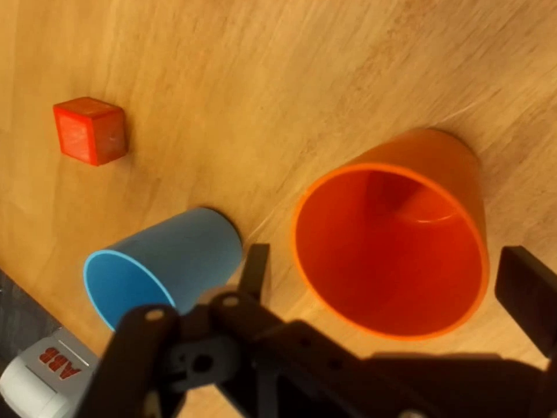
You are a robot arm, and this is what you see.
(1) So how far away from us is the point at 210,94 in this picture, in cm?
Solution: 26.9 centimetres or so.
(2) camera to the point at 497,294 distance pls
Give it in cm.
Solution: Close to 15.7 centimetres.
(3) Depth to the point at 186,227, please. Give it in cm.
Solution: It's about 28.1 centimetres away.
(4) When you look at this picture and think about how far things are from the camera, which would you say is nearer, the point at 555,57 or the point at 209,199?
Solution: The point at 555,57 sits closer.
